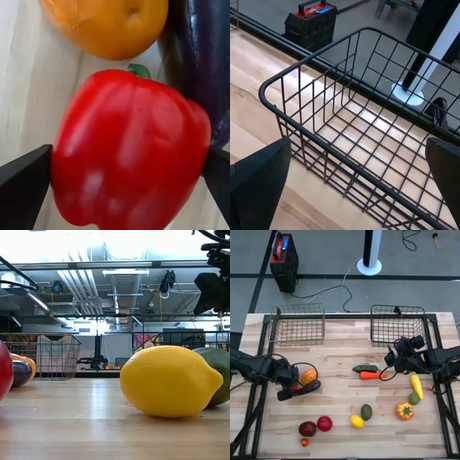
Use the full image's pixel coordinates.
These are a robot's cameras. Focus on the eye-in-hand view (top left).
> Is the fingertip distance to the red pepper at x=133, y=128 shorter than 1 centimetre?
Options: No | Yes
No
